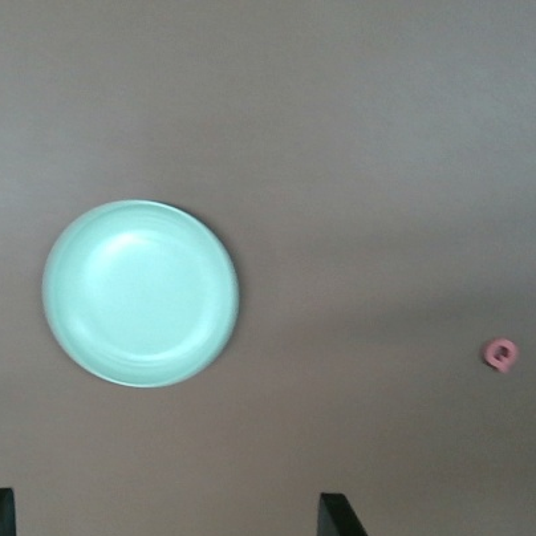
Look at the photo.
Input: How wide should I open the fingers to get around the mint plate located at column 141, row 293?
Output: about 8.1 inches
Input: So how far away from us is the mint plate located at column 141, row 293 in this picture?
Output: about 22.2 inches
